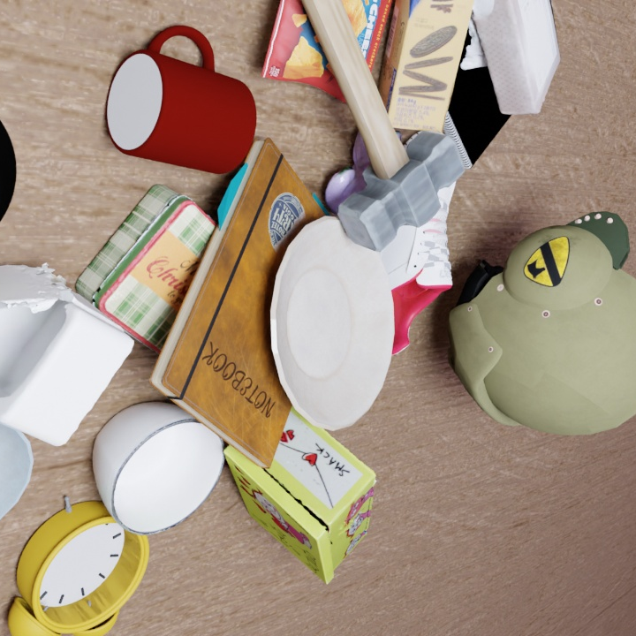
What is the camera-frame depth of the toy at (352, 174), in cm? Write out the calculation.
Edges: (366, 147), (328, 209)
Real size parallel to the image plane ≈ 6.9 cm
Size in pixels = √((366 − 328)² + (209 − 147)²) = 73 px
Focal length ≈ 810 px
Distance from the camera = focal length × real size ÷ size in pixels = 810 × 6.9 ÷ 73 = 76.6 cm
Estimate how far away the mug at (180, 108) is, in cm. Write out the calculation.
Edges: (105, 106), (255, 106)
Real size parallel to the image plane ≈ 11.0 cm
Size in pixels = 255 − 105 = 150 px
Distance from the camera = focal length × real size ÷ size in pixels = 810 × 11.0 ÷ 150 = 59.4 cm
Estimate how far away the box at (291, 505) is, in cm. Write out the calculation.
Edges: (225, 447), (347, 555)
Real size parallel to the image plane ≈ 16.2 cm
Size in pixels = √((347 − 225)² + (555 − 447)²) = 163 px
Distance from the camera = focal length × real size ÷ size in pixels = 810 × 16.2 ÷ 163 = 80.5 cm
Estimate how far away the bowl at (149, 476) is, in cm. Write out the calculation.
Edges: (157, 401), (157, 532)
Real size parallel to the image plane ≈ 11.6 cm
Size in pixels = 532 − 401 = 131 px
Distance from the camera = focal length × real size ÷ size in pixels = 810 × 11.6 ÷ 131 = 71.7 cm
